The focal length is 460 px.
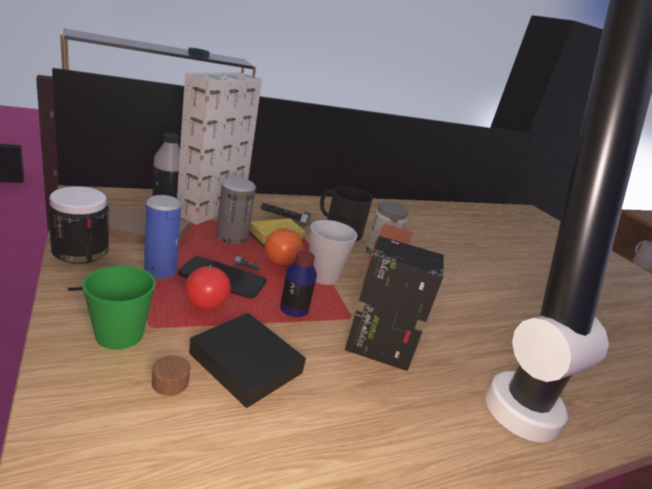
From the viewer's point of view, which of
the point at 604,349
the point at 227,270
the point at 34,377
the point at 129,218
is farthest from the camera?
the point at 129,218

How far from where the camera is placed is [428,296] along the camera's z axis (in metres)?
0.631

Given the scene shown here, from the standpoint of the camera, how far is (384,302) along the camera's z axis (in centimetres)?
65.2

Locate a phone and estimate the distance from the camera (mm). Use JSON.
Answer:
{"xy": [237, 276], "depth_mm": 806}

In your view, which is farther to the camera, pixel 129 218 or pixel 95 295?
pixel 129 218

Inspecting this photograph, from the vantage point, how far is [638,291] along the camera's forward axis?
1.139 m

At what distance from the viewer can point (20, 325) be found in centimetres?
189.5

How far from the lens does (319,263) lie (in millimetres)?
836

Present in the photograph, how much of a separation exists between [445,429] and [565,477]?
6.05 inches

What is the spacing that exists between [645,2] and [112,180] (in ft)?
3.630

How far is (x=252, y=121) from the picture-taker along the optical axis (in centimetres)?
99.9

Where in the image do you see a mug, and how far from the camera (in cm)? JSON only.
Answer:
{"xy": [348, 209], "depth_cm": 100.9}

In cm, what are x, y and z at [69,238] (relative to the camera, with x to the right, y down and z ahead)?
(-40.8, -1.0, 72.7)

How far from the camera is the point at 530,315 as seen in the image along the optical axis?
0.917 meters

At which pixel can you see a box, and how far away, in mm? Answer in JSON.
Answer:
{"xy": [395, 302], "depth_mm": 647}

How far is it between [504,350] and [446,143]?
87.7 cm

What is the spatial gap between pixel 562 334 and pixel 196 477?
0.448 metres

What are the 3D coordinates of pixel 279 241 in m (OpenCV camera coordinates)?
(-0.086, -0.005, 0.849)

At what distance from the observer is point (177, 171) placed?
3.091 ft

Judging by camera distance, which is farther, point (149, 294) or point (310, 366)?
point (310, 366)
